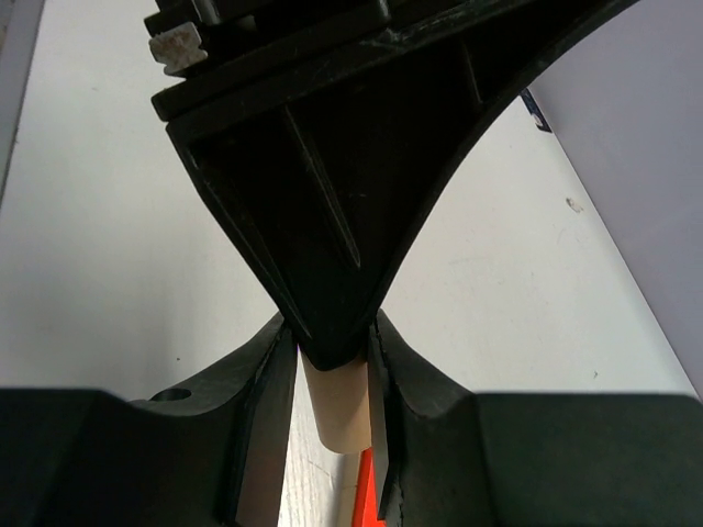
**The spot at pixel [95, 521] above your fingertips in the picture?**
No.

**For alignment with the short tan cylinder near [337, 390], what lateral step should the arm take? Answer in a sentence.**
That's 0.2cm right.

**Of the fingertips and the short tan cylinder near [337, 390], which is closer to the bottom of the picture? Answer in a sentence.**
The short tan cylinder near [337, 390] is nearer the bottom of the picture than the fingertips.

